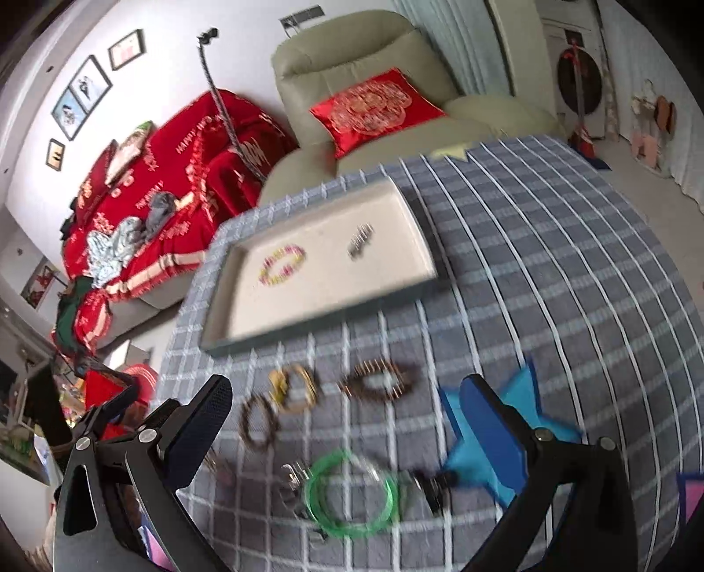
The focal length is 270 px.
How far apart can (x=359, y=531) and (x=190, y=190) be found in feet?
5.82

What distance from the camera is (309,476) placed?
0.19 metres

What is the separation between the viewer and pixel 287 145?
1.40 m

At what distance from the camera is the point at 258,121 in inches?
47.76

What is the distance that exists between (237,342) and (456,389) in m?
0.23

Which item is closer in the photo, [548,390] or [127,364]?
[548,390]

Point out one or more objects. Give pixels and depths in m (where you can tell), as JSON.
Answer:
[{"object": "brown beaded bracelet", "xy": [379, 381]}, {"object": "yellow bracelet", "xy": [294, 390]}, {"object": "blue star-shaped marker", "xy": [525, 396], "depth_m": 0.170}, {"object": "silver hair clip", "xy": [360, 240], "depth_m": 0.343}, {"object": "green hoop bracelet", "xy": [352, 495]}, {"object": "dark cord ring", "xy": [258, 420]}]

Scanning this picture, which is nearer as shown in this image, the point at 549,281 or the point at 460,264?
the point at 549,281

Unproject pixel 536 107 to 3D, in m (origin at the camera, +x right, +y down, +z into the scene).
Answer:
(0.596, -0.602, 0.513)

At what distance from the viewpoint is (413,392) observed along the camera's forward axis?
8.37 inches

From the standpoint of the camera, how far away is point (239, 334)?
33.4 cm

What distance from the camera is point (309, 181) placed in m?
0.70

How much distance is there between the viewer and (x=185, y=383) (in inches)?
12.93

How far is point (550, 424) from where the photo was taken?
0.481ft

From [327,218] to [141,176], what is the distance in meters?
1.72

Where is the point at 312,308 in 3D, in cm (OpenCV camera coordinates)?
(-3.7, 0.9, 30.9)

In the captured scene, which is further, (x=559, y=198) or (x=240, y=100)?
(x=240, y=100)

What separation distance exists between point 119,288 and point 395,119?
63.78 inches
